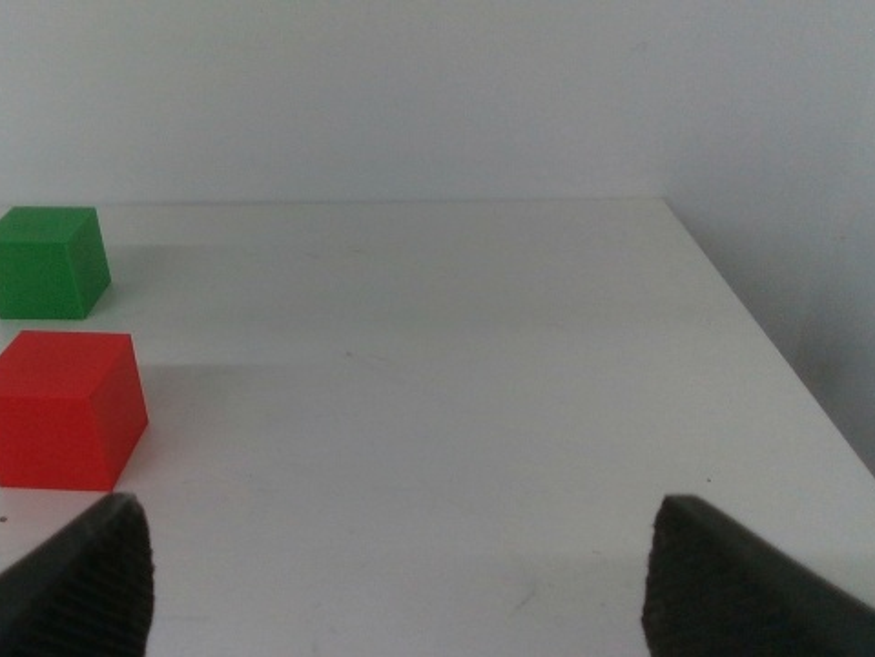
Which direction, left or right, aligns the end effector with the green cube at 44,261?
left

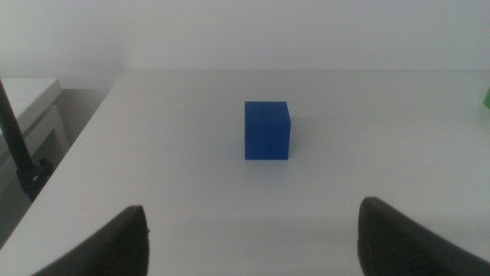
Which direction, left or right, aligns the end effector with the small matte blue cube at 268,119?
right

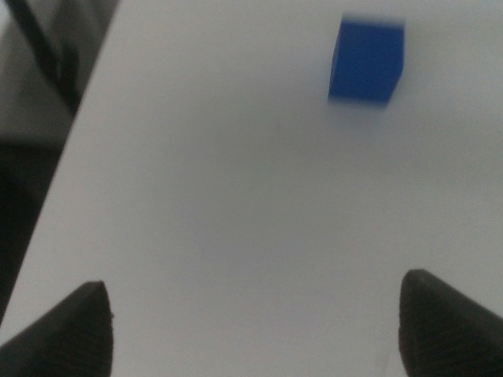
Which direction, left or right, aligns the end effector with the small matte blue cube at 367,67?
right

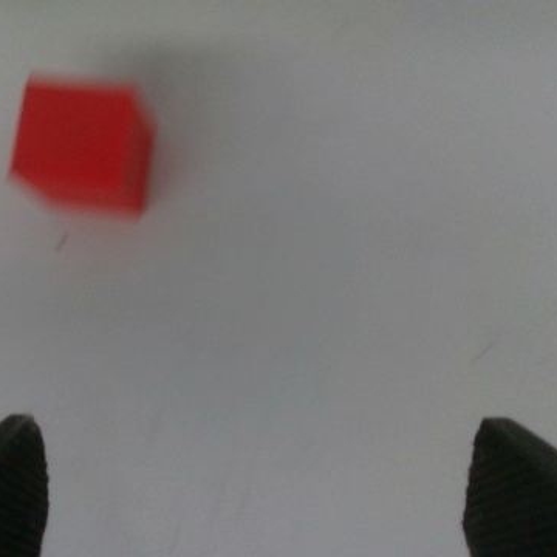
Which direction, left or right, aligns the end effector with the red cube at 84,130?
left

